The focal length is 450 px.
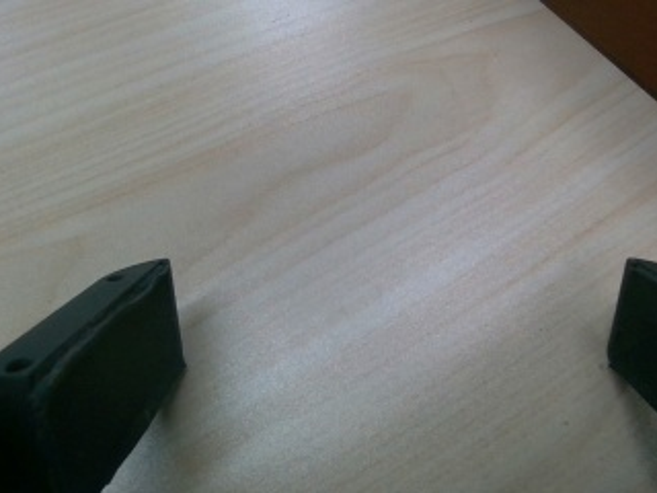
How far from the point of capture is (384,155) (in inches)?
4.81

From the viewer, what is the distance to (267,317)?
10.3 cm

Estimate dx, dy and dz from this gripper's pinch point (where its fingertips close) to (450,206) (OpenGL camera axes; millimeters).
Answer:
(17, 18, -1)

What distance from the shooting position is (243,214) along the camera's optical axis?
0.12 m

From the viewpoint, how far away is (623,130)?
123 millimetres

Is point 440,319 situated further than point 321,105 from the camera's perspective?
No

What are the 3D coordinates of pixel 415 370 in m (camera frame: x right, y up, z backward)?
(0.019, -0.027, -0.096)

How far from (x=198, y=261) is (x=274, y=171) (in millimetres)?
31

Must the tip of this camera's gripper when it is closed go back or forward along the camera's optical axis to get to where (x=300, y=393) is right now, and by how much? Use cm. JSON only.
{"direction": "back", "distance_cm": 1.8}

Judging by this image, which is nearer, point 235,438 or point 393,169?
point 235,438

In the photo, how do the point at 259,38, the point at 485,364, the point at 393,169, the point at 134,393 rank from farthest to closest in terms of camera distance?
1. the point at 259,38
2. the point at 393,169
3. the point at 485,364
4. the point at 134,393

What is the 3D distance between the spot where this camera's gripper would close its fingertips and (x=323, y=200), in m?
0.03

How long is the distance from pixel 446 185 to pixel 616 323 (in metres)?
0.05

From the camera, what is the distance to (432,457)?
0.289ft

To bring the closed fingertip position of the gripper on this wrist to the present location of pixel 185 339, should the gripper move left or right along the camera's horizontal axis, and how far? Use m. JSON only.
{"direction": "left", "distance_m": 0.047}

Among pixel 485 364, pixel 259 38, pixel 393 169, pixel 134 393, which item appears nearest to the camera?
pixel 134 393

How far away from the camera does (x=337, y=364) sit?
3.83 inches

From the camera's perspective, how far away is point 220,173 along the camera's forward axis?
0.12 metres

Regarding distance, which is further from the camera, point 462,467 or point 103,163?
point 103,163

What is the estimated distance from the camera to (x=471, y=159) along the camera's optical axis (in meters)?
0.12

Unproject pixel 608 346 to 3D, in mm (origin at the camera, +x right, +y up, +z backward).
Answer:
(61, -22, -94)

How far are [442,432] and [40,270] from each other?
10.1cm

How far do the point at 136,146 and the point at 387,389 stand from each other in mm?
94

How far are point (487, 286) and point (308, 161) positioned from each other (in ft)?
0.19

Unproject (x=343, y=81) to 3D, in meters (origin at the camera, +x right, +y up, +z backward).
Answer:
(0.005, 0.050, -0.135)

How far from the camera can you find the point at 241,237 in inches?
4.43

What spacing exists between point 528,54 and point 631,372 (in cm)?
10.2
